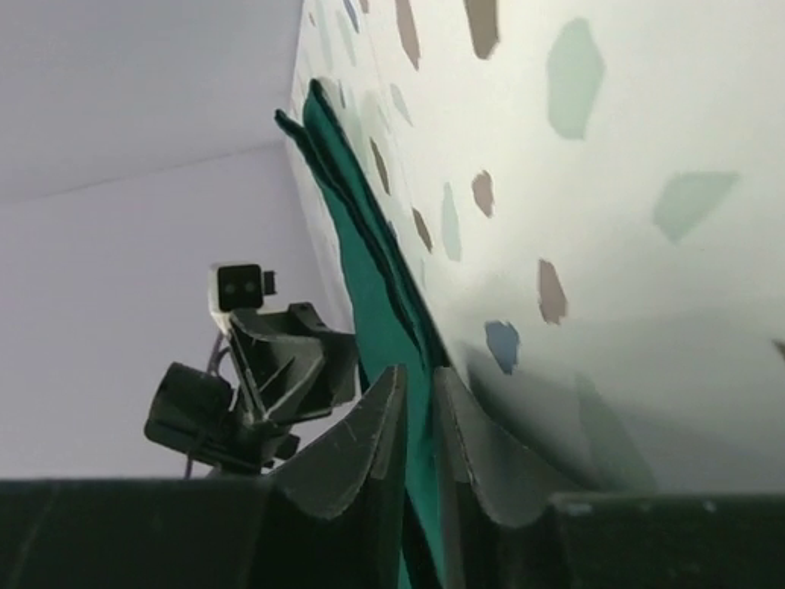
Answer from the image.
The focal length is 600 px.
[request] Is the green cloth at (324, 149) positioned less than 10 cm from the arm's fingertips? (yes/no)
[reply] no
